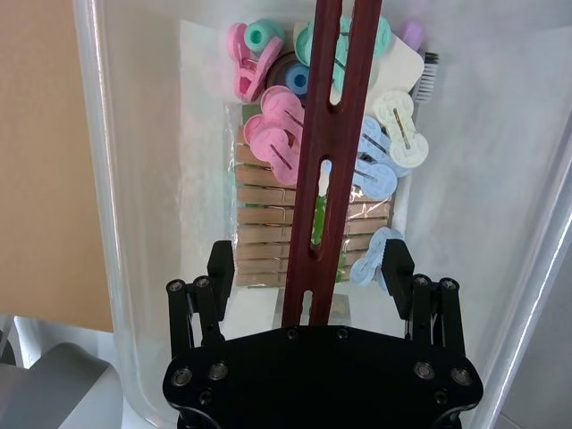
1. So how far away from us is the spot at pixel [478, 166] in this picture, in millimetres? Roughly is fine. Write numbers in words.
two hundred sixty-six millimetres
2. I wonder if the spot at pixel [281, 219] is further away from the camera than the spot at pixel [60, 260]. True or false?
false
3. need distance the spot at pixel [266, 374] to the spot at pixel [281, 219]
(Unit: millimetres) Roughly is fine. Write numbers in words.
one hundred seventy-seven millimetres
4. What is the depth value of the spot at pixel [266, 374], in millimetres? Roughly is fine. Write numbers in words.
one hundred eleven millimetres
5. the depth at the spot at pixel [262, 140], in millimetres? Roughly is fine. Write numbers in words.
two hundred forty-one millimetres
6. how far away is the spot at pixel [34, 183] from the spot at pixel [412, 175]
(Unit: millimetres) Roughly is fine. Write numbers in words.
three hundred seventy-eight millimetres
